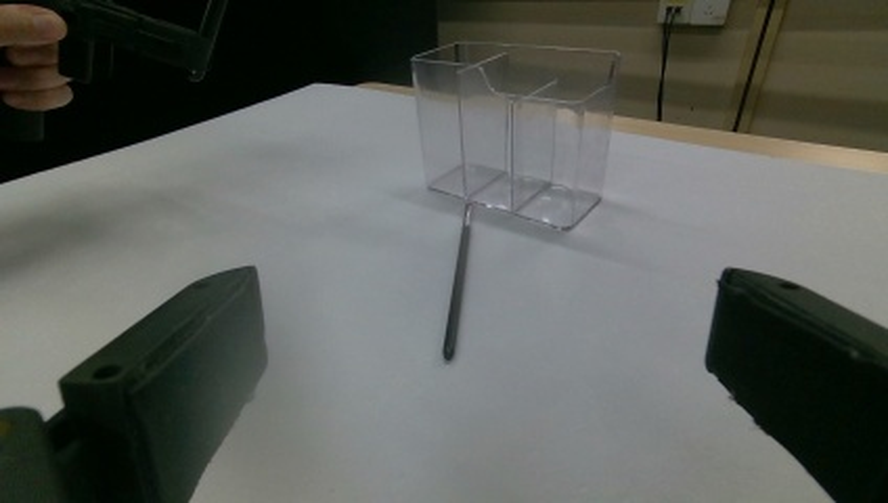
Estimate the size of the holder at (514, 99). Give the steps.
True span ~ 13.1 cm
Opposite edges: (420, 126), (608, 142)
Span in the image = sqrt((608 - 420)**2 + (142 - 126)**2) = 189 px
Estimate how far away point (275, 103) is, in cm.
61.3
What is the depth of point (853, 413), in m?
0.062
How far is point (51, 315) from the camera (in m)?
0.272
